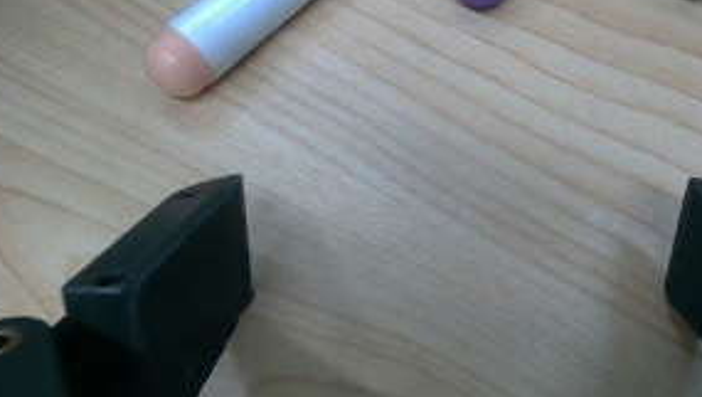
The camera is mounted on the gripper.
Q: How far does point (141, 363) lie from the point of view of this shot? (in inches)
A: 2.5 inches
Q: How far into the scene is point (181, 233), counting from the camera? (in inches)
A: 2.8 inches
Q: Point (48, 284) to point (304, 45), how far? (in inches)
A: 2.9 inches
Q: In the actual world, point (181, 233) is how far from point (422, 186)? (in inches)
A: 2.1 inches
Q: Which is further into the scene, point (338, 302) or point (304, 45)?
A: Point (304, 45)
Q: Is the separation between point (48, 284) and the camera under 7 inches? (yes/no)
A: Yes
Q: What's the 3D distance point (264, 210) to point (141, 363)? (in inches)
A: 2.0 inches
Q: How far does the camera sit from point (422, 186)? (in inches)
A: 4.4 inches
